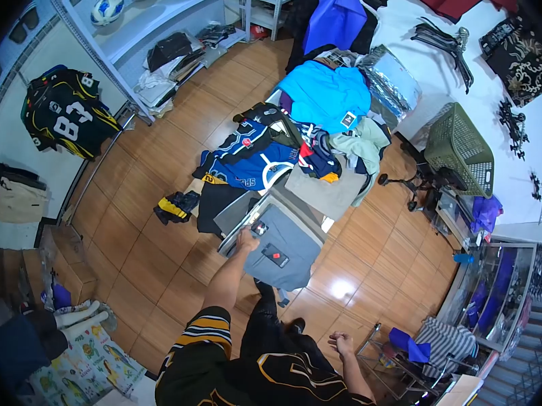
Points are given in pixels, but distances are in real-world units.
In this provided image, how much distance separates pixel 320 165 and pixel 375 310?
1285 mm

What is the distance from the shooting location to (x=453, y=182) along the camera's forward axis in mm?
874

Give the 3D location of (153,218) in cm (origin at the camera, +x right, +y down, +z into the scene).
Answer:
(-85.0, 10.4, 133.2)

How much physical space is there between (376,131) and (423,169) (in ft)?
2.02

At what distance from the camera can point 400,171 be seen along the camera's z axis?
149.9cm

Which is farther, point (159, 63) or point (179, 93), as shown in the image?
point (179, 93)

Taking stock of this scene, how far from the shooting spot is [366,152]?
0.88 m

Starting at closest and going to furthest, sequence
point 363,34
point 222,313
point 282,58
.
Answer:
point 222,313, point 363,34, point 282,58

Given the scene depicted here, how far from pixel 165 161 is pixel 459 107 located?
6.656 ft

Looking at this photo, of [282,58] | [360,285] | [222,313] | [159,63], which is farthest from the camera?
[282,58]

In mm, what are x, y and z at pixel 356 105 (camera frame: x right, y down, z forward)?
(451, -522, 957)

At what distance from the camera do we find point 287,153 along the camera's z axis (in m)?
0.97

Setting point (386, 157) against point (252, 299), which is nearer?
point (252, 299)

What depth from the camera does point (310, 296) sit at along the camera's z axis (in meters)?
1.40

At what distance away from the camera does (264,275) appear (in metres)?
0.87

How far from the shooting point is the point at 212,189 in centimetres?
90.8

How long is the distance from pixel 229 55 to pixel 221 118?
70.1cm

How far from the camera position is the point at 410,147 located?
4.547 feet

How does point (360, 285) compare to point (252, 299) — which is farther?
point (360, 285)

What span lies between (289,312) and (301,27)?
1809 mm

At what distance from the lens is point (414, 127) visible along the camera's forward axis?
1.35 meters

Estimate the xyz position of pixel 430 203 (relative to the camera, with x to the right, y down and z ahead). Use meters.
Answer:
(1.337, -0.008, 1.367)

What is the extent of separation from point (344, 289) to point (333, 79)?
4.709ft
